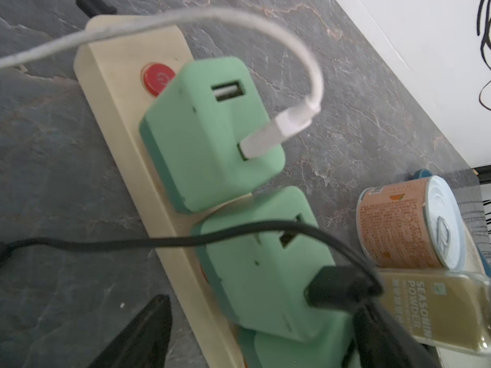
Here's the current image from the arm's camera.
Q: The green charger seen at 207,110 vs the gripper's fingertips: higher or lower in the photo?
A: higher
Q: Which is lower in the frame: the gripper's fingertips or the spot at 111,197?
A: the gripper's fingertips
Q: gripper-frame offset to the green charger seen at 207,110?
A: 0.017m left; 0.063m up; 0.015m forward
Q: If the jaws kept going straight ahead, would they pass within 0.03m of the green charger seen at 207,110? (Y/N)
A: N
